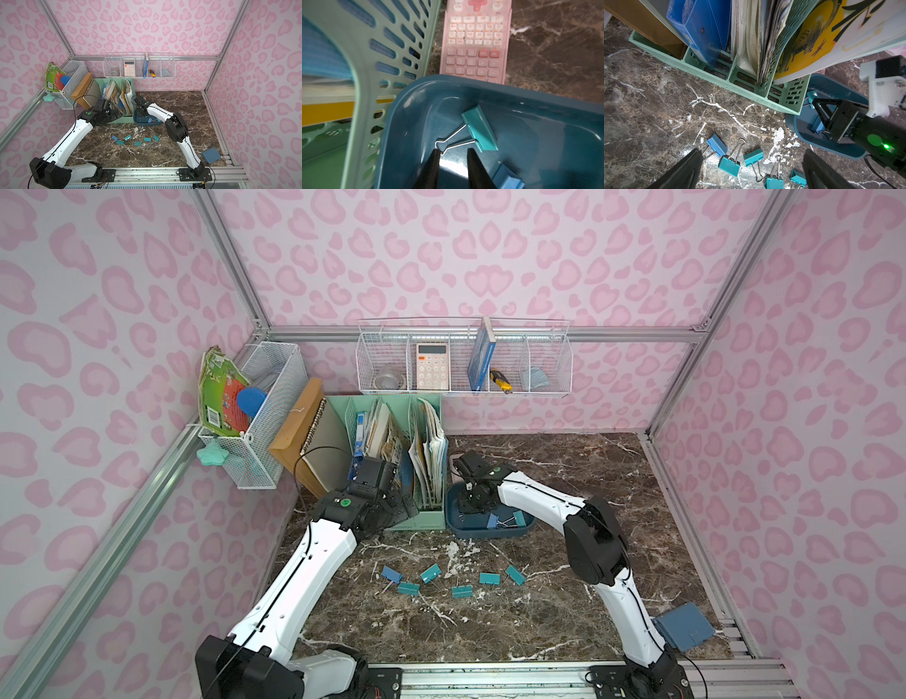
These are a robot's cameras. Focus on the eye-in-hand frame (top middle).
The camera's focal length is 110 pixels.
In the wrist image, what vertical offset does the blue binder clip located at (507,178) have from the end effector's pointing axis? Down: 4.8 cm
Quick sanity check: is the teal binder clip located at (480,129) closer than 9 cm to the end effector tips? Yes
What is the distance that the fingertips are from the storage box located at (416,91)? Approx. 6.3 cm
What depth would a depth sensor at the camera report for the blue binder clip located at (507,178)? Approx. 12.3 cm
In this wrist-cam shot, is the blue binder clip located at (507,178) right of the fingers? Yes
